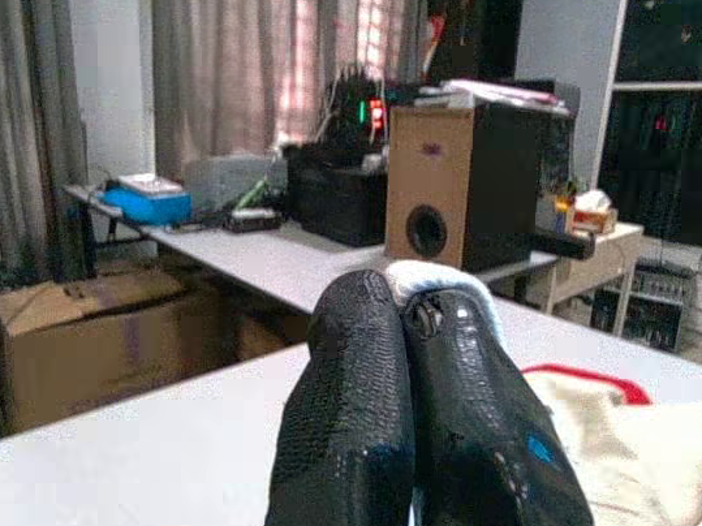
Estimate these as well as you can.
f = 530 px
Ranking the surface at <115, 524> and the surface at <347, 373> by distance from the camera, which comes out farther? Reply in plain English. Of the surface at <115, 524> and the surface at <347, 373>, the camera is farther from the surface at <115, 524>.
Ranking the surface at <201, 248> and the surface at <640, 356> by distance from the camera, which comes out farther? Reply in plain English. Of the surface at <201, 248> and the surface at <640, 356>, the camera is farther from the surface at <201, 248>.
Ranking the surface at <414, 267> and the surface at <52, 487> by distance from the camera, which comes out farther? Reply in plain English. Of the surface at <414, 267> and the surface at <52, 487>, the camera is farther from the surface at <52, 487>.
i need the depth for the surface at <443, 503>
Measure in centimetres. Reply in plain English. From the viewpoint of this photo, the surface at <443, 503> is 6.4 cm away.
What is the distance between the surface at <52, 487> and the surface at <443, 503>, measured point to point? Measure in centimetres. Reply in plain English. As the crow flies, the surface at <52, 487> to the surface at <443, 503> is 49.9 cm.
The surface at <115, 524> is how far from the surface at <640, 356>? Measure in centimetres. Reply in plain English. The real-world distance between the surface at <640, 356> and the surface at <115, 524> is approximately 70.2 cm.
